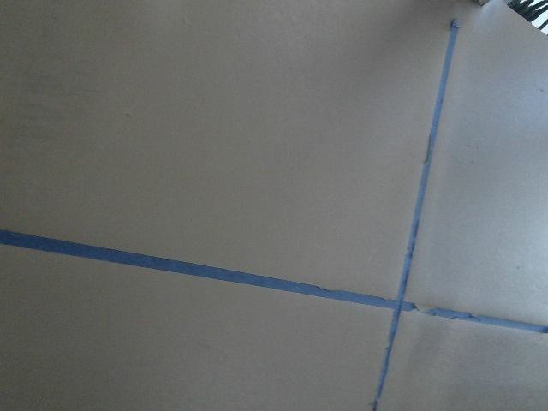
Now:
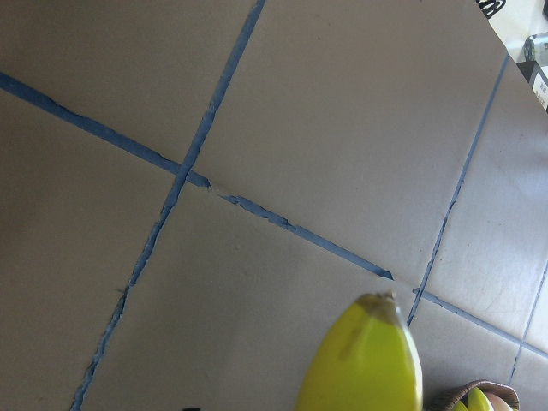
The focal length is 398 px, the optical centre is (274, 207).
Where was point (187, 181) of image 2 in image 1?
[402, 310]
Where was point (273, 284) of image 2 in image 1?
[469, 367]
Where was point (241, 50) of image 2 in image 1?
[420, 198]
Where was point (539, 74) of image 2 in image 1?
out of view
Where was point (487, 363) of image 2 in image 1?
out of view
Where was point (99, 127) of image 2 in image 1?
[346, 294]
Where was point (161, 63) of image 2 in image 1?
[374, 233]
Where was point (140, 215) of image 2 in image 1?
[378, 346]
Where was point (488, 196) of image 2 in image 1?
out of view
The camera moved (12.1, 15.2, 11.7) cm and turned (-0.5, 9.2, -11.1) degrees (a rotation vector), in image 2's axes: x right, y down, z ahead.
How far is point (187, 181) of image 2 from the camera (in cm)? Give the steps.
Match in image 1: (402, 310)
Lens distortion: small
Without the rotation = (402, 310) rotated by (0.5, -9.2, 11.1) degrees = (314, 319)
Disparity in y = 319 - 181 = 138 px
Pixels from centre = 319 - 207 = 112 px
Depth = (focal length * move down - pixels from centre * move ahead) / disparity = (398 * 15.2 - 112 * 11.7) / 138 = (6049.6 - 1310.4) / 138 = 4739.2 / 138 = 34.3 cm
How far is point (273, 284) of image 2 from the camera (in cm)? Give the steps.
Match in image 1: (469, 367)
Lens distortion: small
Without the rotation = (469, 367) rotated by (0.5, -9.2, 11.1) degrees = (364, 381)
Disparity in y = 381 - 284 = 97 px
Pixels from centre = 381 - 207 = 174 px
Depth = (focal length * move down - pixels from centre * move ahead) / disparity = (398 * 15.2 - 174 * 11.7) / 97 = (6049.6 - 2035.8) / 97 = 4013.8 / 97 = 41.4 cm
